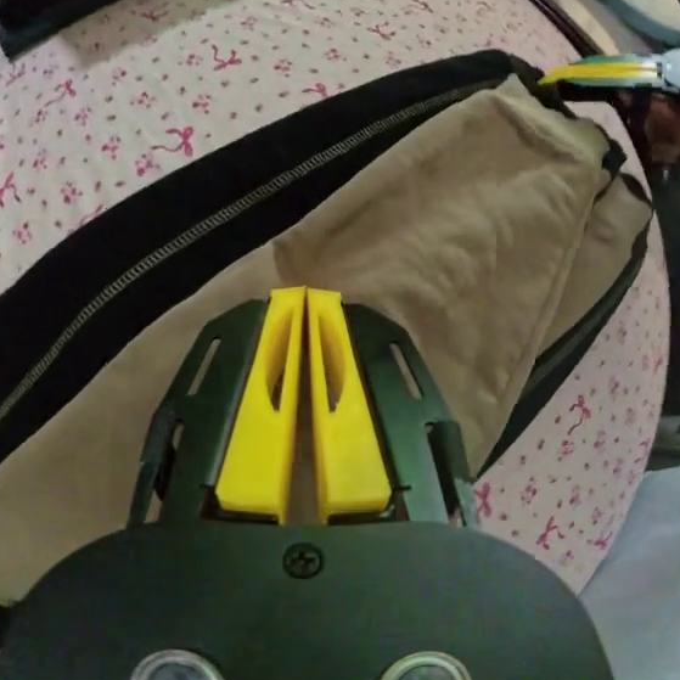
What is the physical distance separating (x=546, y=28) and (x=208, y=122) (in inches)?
22.63

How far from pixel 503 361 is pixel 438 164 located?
0.441ft

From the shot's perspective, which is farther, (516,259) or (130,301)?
(516,259)

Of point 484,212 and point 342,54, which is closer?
point 484,212

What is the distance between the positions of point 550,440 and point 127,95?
18.98 inches

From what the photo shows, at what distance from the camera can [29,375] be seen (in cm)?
15.6

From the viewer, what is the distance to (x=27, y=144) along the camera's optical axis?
0.614 feet

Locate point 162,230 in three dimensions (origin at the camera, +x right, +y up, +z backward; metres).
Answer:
(-0.105, 0.064, -0.177)

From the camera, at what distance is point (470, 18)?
30.7 centimetres

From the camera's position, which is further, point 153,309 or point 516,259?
point 516,259

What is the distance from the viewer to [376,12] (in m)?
0.275

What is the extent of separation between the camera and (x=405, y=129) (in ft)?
0.727

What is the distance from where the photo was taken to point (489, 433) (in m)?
0.198

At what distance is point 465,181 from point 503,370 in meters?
0.127

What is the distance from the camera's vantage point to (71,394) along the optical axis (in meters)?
0.162

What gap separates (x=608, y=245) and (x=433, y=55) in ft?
0.872

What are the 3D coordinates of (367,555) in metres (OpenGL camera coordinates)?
(0.005, -0.036, -0.052)

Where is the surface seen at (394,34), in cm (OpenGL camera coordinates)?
(7.0, 32.7, -27.5)

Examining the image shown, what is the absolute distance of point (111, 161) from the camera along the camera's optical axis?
0.206 m

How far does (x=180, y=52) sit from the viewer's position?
224 mm

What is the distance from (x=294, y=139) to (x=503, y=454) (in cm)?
27.3
